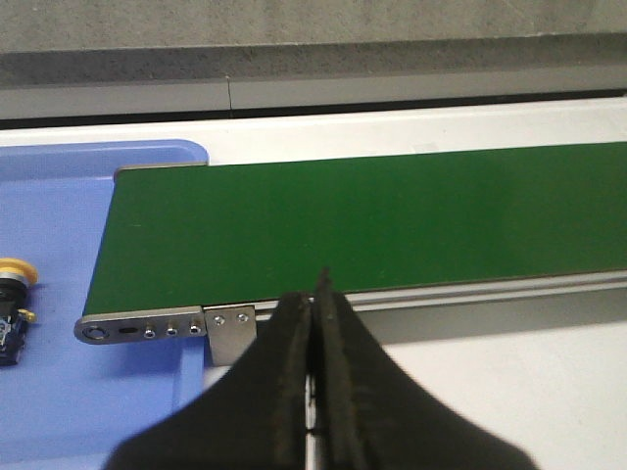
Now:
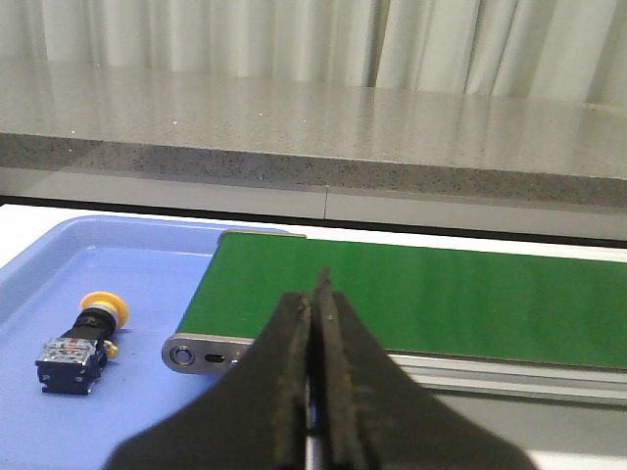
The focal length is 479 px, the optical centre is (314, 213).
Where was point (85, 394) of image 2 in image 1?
[14, 363]
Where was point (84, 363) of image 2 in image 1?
[3, 342]
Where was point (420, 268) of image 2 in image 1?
[323, 187]
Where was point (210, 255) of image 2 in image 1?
[112, 177]
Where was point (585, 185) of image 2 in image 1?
[489, 47]
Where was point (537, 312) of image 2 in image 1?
[427, 224]
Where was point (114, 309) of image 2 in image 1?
[20, 273]
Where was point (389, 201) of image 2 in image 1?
[295, 84]
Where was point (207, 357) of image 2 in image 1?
[121, 330]
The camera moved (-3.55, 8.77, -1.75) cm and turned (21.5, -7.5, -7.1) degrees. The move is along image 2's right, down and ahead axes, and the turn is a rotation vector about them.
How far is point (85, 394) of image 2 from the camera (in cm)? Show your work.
In image 1: (14, 363)
Lens distortion: small
Corrected for the turn = (14, 363) rotated by (-21.5, 7.5, 7.1) degrees = (19, 531)
Shift in y = 531 − 394 = 137 px
Pixels from centre = 531 − 213 = 318 px
Depth = (focal length × move down − pixels from centre × move ahead) / shift = (479 × 8.77 − 318 × (-1.75)) / 137 = (4200.83 − (-556.5)) / 137 = 4757.33 / 137 = 34.7 cm
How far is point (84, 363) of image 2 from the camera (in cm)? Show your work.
In image 1: (3, 342)
Lens distortion: small
Corrected for the turn = (3, 342) rotated by (-21.5, 7.5, 7.1) degrees = (17, 503)
Shift in y = 503 − 363 = 140 px
Pixels from centre = 503 − 213 = 290 px
Depth = (focal length × move down − pixels from centre × move ahead) / shift = (479 × 8.77 − 290 × (-1.75)) / 140 = (4200.83 − (-507.5)) / 140 = 4708.33 / 140 = 33.6 cm
